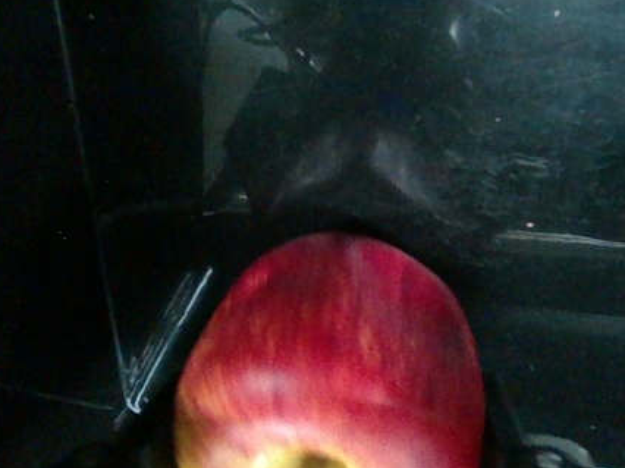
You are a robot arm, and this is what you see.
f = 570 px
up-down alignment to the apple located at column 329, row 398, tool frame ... Up 2.9 centimeters
